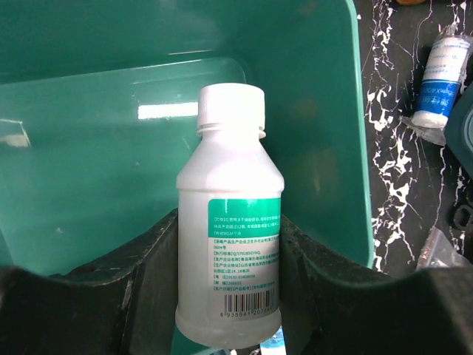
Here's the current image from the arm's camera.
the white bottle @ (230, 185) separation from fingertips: 5 centimeters
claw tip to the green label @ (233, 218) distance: 4 centimeters
